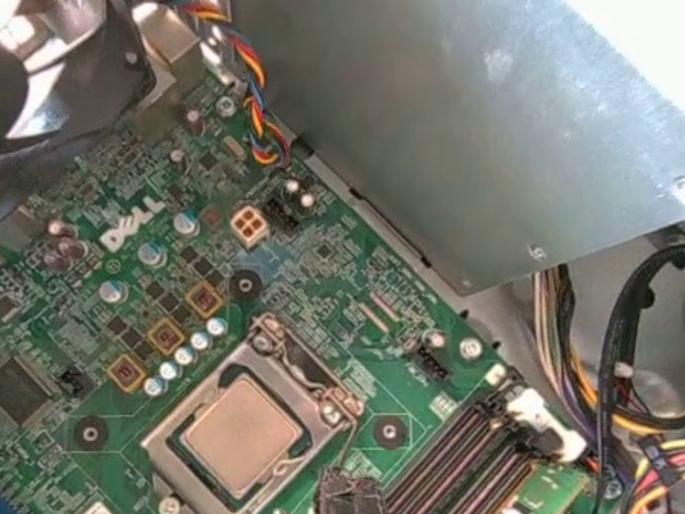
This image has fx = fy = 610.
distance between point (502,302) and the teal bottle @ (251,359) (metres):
no teal bottle in this image
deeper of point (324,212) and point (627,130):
point (324,212)
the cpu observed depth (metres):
0.211
